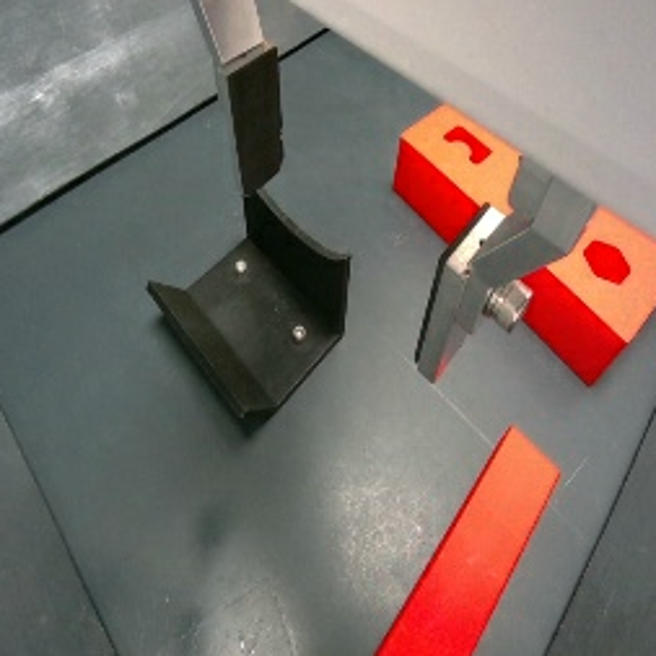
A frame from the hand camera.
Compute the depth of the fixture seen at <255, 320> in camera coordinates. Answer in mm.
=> Roughly 338 mm.
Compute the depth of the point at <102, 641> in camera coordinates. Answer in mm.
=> Roughly 228 mm.
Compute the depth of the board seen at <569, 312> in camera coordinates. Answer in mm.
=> Roughly 318 mm.
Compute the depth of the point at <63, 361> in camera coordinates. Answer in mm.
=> Roughly 321 mm.
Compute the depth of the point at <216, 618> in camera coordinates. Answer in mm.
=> Roughly 247 mm.
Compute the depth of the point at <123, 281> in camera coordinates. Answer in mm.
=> Roughly 360 mm.
